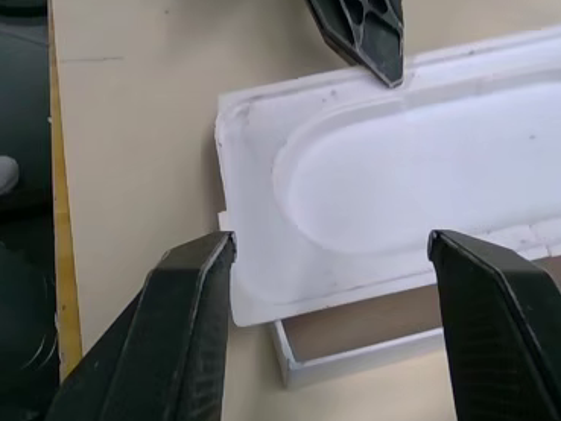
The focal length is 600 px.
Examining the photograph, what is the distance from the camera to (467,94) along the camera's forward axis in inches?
8.02

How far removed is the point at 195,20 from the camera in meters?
0.27

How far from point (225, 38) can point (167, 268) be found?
202 mm

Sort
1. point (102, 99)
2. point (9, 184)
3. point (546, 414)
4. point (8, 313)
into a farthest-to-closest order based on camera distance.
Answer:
1. point (9, 184)
2. point (8, 313)
3. point (102, 99)
4. point (546, 414)

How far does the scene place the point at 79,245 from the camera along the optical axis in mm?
210

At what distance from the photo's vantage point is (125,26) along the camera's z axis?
0.27 m

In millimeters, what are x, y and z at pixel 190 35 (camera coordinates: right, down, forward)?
(-40, -78, 266)

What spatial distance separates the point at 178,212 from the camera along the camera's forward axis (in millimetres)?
214

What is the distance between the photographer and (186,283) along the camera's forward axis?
7.5 centimetres

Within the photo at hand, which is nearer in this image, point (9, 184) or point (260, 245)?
point (260, 245)

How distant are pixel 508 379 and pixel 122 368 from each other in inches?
1.69

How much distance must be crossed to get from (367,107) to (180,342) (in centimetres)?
14.7

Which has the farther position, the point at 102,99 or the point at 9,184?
the point at 9,184

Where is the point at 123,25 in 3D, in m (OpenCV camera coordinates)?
(-0.071, -0.084, 0.272)

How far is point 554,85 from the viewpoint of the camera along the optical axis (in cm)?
20.5

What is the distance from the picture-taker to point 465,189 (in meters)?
0.19

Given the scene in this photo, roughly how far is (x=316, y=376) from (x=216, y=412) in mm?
95

